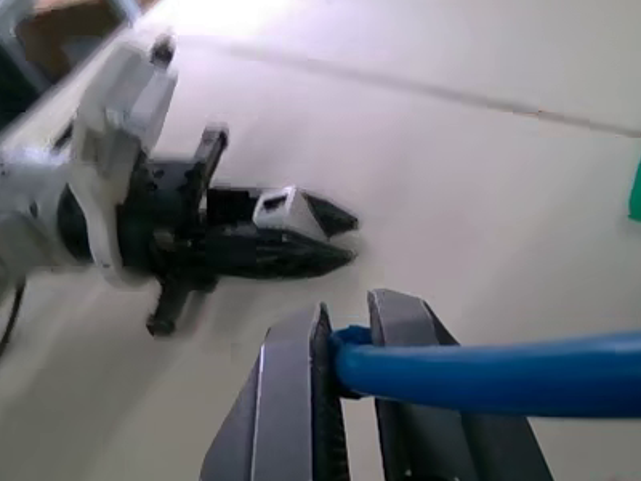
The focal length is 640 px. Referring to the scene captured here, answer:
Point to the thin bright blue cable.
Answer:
(596, 372)

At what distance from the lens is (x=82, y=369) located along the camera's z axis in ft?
1.100

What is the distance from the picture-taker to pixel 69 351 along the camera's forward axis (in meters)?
0.349

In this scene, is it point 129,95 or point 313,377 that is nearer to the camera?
point 313,377

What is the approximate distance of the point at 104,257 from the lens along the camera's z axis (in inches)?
11.74

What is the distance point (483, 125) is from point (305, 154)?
0.335ft

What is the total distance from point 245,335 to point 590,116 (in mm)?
186

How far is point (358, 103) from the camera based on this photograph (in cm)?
38.2

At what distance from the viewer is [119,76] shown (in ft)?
0.889

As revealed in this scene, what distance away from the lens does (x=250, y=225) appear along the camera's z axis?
29.8cm

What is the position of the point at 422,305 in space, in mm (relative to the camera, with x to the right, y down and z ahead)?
(14, 9, 90)

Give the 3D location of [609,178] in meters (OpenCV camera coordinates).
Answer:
(0.114, -0.024, 0.256)

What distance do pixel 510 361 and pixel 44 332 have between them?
36.6 cm

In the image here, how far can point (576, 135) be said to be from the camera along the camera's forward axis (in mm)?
284

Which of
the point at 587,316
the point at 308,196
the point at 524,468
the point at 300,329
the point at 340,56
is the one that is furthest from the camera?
the point at 340,56

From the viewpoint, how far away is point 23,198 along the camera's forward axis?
1.022 feet

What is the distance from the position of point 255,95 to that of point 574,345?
417mm

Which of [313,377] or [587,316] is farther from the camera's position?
[587,316]
